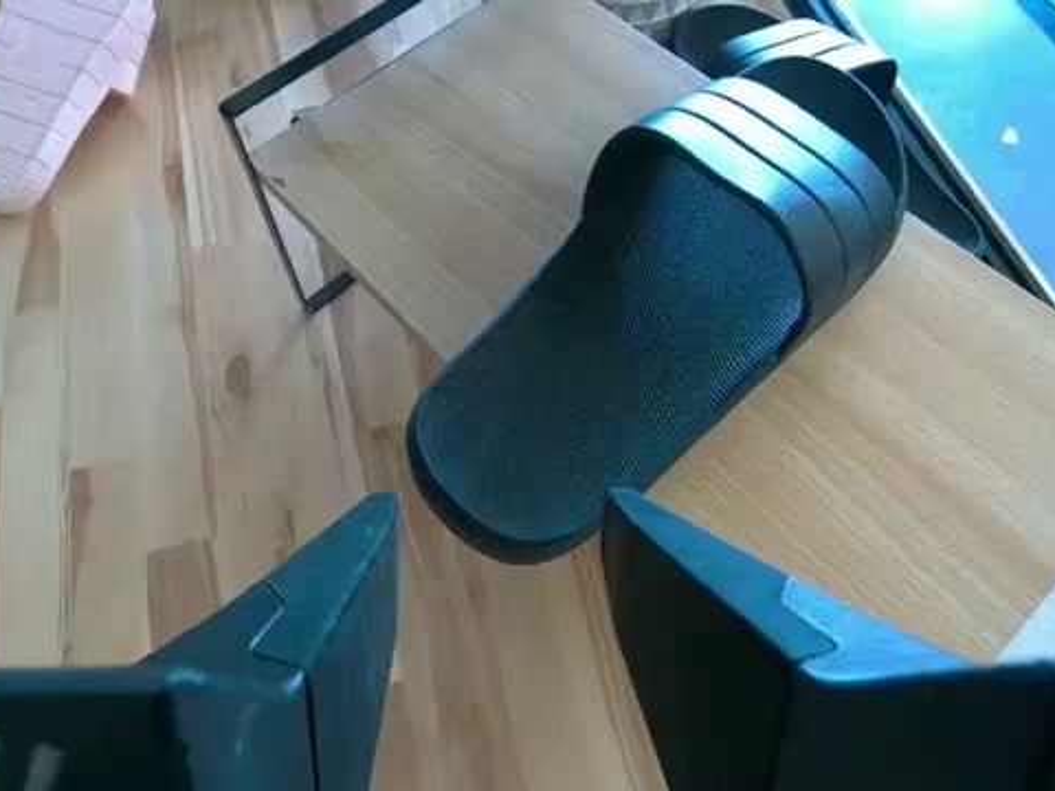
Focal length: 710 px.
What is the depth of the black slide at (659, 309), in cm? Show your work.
True size ≈ 8.2 cm
Edge pixels: (580, 224), (740, 396)
Size in pixels = √((740 − 580)² + (396 − 224)²) = 235 px
Depth = focal length × true size / size in pixels = 710 × 8.2 / 235 = 24.8 cm
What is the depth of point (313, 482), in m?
0.43
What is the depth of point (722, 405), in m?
0.23
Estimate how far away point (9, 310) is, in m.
0.49
